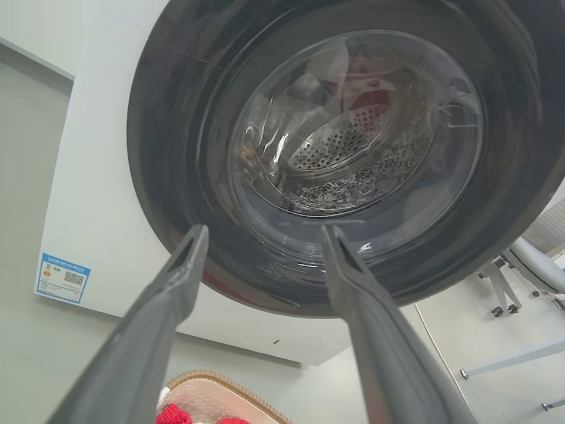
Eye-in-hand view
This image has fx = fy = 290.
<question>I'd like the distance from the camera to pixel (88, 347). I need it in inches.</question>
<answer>roughly 18.2 inches</answer>
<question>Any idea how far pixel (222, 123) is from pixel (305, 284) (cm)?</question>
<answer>roughly 26.6 centimetres</answer>
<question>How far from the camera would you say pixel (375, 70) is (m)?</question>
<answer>roughly 0.309 metres</answer>
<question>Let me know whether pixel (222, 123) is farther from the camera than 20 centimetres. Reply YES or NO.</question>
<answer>YES</answer>
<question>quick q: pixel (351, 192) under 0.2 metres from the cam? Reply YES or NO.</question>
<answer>NO</answer>
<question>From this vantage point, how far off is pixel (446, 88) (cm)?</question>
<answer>roughly 31.0 centimetres</answer>
